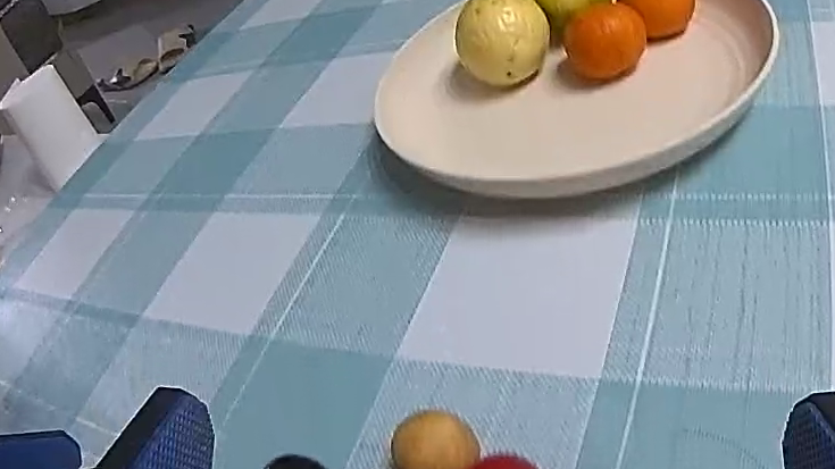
Does the orange at column 608, row 39 stretch wider than 2 centimetres?

Yes

Estimate the camera's range to the plate at column 551, row 136. A rough figure will do. Say it as you would aloud.

Thirty-one centimetres

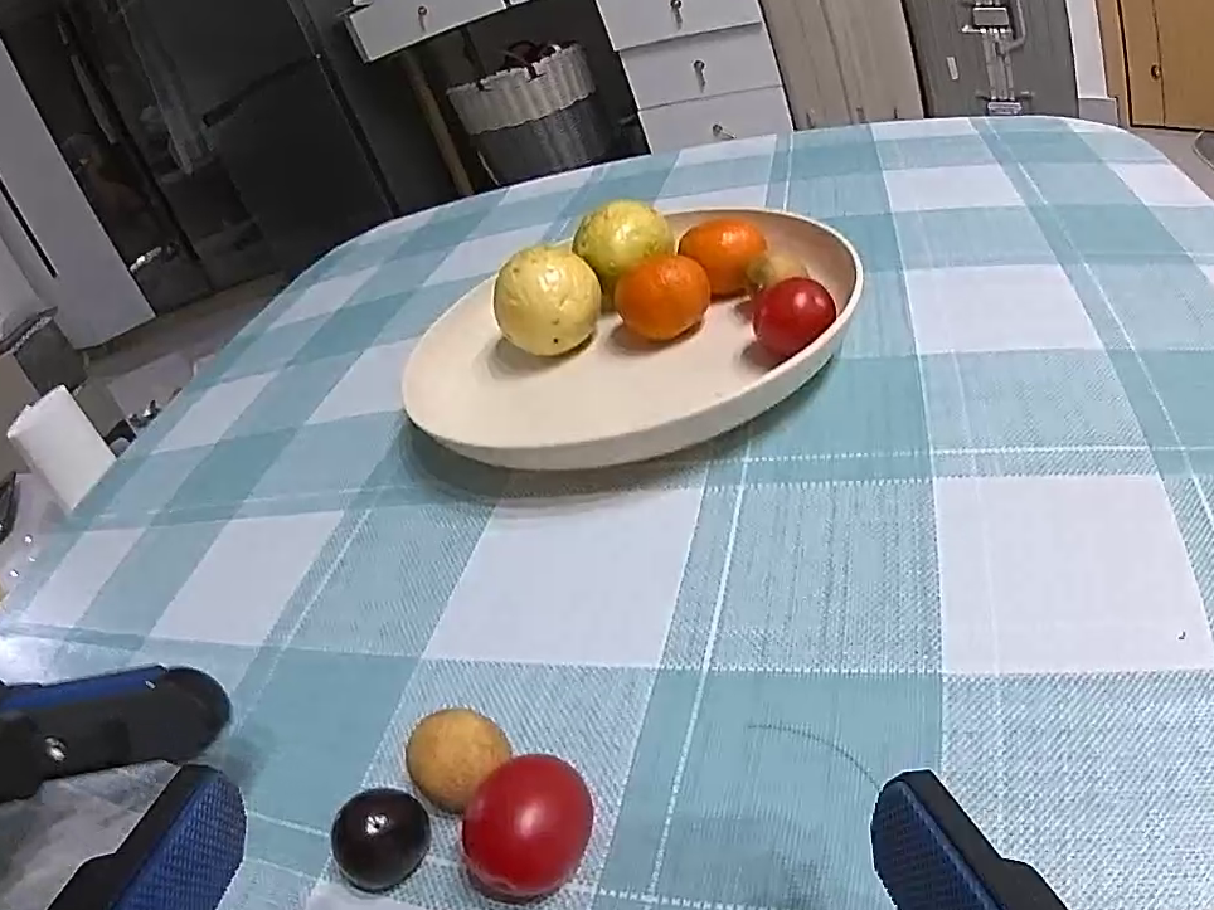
Does the red tomato at column 530, row 811 stretch wider than 4 centimetres?

No

Estimate the camera's range to the cream plate. A rough figure will do. Say it as you would aloud.

Twenty-nine centimetres

